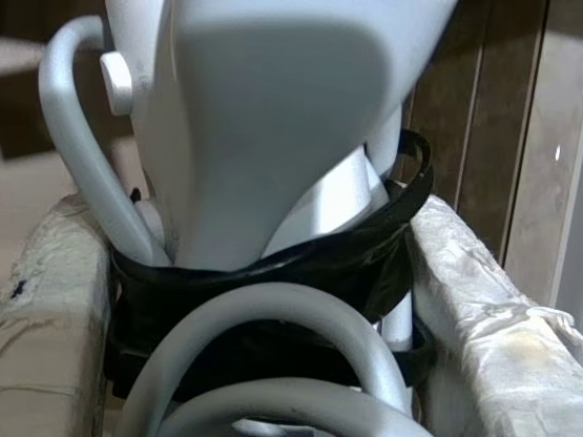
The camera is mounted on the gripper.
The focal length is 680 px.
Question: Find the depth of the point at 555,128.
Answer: 46.7cm.

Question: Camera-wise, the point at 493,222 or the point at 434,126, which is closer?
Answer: The point at 493,222.

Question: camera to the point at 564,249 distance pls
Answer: 46.7cm.

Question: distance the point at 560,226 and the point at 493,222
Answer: 4.6cm.

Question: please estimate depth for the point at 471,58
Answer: 53.5cm.

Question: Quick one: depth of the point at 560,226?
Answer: 46.5cm.

